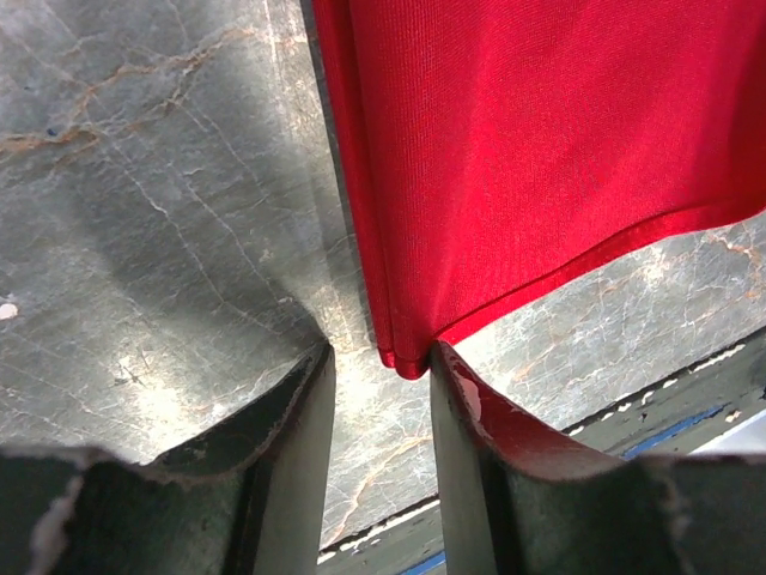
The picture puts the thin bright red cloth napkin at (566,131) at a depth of 14 cm.
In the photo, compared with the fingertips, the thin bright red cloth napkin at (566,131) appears higher.
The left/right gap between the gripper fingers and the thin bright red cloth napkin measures 5 cm right.
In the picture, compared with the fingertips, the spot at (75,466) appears lower.
